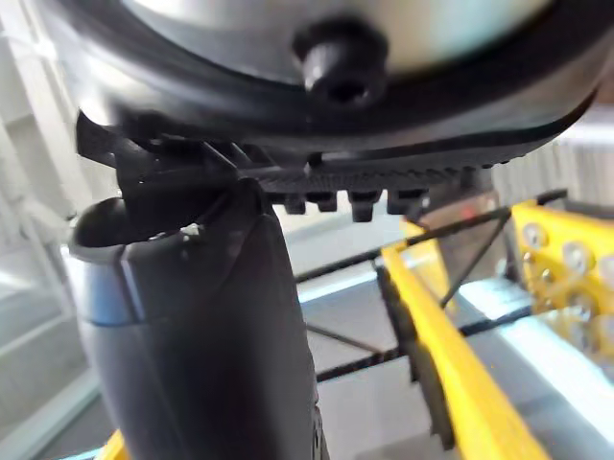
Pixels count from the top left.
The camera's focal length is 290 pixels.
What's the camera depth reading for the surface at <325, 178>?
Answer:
7.9 centimeters
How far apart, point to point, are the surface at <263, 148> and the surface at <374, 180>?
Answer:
3.2 centimeters
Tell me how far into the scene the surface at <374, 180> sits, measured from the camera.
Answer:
8.0 centimeters
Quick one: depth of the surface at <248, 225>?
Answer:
6.9 centimeters
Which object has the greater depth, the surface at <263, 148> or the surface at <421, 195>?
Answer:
the surface at <421, 195>
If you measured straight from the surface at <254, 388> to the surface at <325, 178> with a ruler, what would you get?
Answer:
5.5 centimeters
